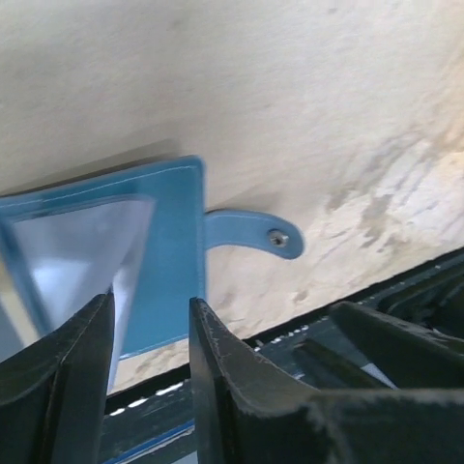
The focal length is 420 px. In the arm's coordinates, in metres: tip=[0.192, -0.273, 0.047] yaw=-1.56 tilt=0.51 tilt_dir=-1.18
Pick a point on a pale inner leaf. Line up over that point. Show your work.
Pale inner leaf: at (75, 242)
Going straight down, the gripper lands at: (117, 253)
Error right in the image ≈ -0.016 m
Error up in the image ≈ 0.011 m
Image right, in the arm's axes = (cos(yaw), sin(yaw)) = (cos(-1.56), sin(-1.56)) = (0.011, -1.000)
Image up, in the arm's axes = (-sin(yaw), cos(yaw)) = (1.000, 0.011)
Move = error right × image right + error up × image up = -0.016 × (0.011, -1.000) + 0.011 × (1.000, 0.011) = (0.011, 0.016) m
New position = tip + move = (0.192, -0.273) + (0.011, 0.016) = (0.203, -0.257) m
Distance to move = √(0.011² + 0.016²) = 0.019 m
Lined up already (within 0.02 m)? 0.019 < 0.02, so yes
